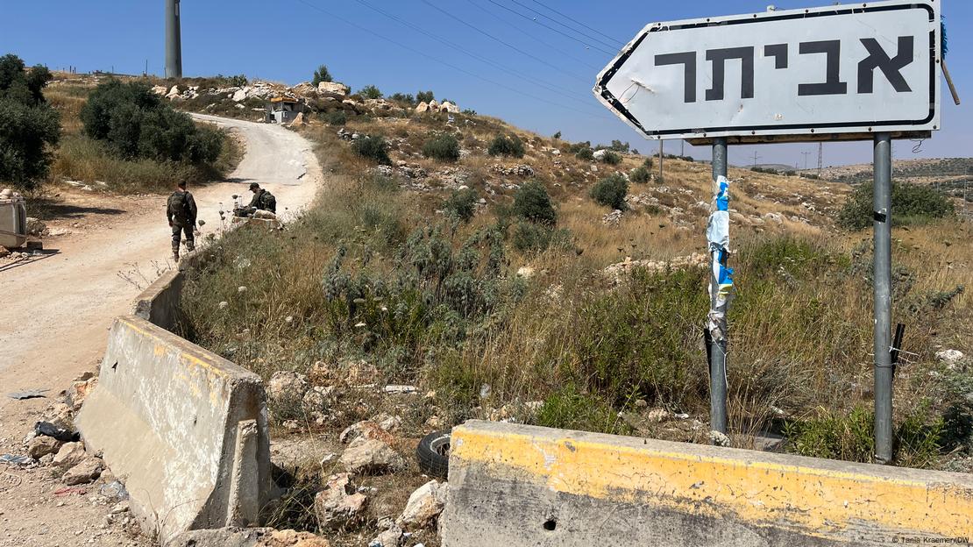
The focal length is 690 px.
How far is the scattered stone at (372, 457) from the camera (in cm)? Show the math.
Opposite edges: (338, 462), (405, 462)
Real size ≈ 38.0 cm
Size in the image = 405 − 338 = 67 px
Depth = focal length × real size / size in the image = 690 × 38.0 / 67 = 391.3 cm
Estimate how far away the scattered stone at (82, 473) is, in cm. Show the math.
Opposite edges: (65, 484), (102, 461)
Real size ≈ 25.2 cm
Size in the image = √((102 − 65)² + (484 − 461)²) = 44 px
Depth = focal length × real size / size in the image = 690 × 25.2 / 44 = 395.2 cm
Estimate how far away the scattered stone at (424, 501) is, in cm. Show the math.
Opposite edges: (436, 480), (407, 529)
Real size ≈ 27.1 cm
Size in the image = √((436 − 407)² + (529 − 480)²) = 57 px
Depth = focal length × real size / size in the image = 690 × 27.1 / 57 = 328.1 cm
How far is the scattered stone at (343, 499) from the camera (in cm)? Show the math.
Opposite edges: (340, 472), (340, 529)
Real size ≈ 27.5 cm
Size in the image = 529 − 472 = 57 px
Depth = focal length × real size / size in the image = 690 × 27.5 / 57 = 332.9 cm
